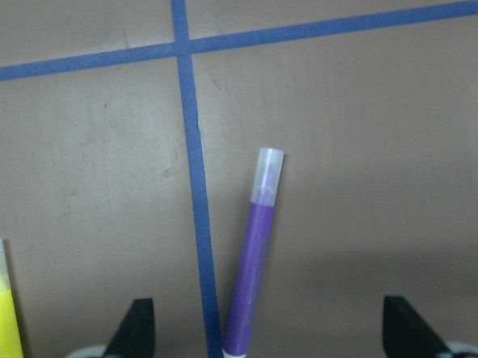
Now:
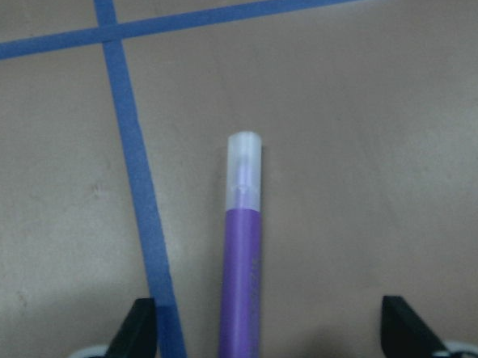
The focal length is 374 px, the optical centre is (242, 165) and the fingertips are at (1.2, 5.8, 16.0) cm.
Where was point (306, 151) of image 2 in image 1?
[317, 162]
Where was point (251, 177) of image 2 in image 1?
[270, 181]
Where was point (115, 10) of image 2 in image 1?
[188, 28]
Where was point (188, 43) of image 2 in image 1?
[241, 60]
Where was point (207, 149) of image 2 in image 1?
[245, 151]
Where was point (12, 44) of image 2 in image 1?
[114, 54]
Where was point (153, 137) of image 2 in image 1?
[207, 138]
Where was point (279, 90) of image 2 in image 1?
[306, 108]
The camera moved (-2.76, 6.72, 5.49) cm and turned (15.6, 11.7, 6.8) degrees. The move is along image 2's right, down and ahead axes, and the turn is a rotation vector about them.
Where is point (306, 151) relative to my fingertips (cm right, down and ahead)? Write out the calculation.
Match in image 1: (317, 162)
Lens distortion: small
With the camera's turn undone = (317, 162) rotated by (-15.6, -11.7, -6.8) degrees = (246, 261)
Shift in y = 261 - 151 = 110 px
Pixels from centre = 261 - 165 = 96 px
Depth = (focal length * move down - pixels from centre * move ahead) / shift = (374 * 6.72 - 96 * 5.49) / 110 = (2513.28 - 527.04) / 110 = 1986.24 / 110 = 18.1 cm
Right of the camera = (x - centre x) * depth / focal length = (306 - 242) * 18.1 / 374 = 3.1 cm
Down from the camera = (y - centre y) * depth / focal length = (151 - 165) * 18.1 / 374 = -0.7 cm
Offset = (right, down, depth) - fingertips = (3.1, -0.7, 18.1) - (1.2, 5.8, 16.0) = (1.9, -6.5, 2.1) cm
If I closed now, would that point be between the fingertips? no
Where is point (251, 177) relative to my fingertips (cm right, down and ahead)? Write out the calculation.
Match in image 1: (270, 181)
Lens distortion: small
With the camera's turn undone = (270, 181) rotated by (-15.6, -11.7, -6.8) degrees = (201, 288)
Shift in y = 288 - 177 = 111 px
Pixels from centre = 288 - 165 = 123 px
Depth = (focal length * move down - pixels from centre * move ahead) / shift = (374 * 6.72 - 123 * 5.49) / 111 = (2513.28 - 675.27) / 111 = 1838.01 / 111 = 16.6 cm
Right of the camera = (x - centre x) * depth / focal length = (251 - 242) * 16.6 / 374 = 0.4 cm
Down from the camera = (y - centre y) * depth / focal length = (177 - 165) * 16.6 / 374 = 0.5 cm
Offset = (right, down, depth) - fingertips = (0.4, 0.5, 16.6) - (1.2, 5.8, 16.0) = (-0.8, -5.3, 0.6) cm
If I closed now, would that point be between the fingertips? no
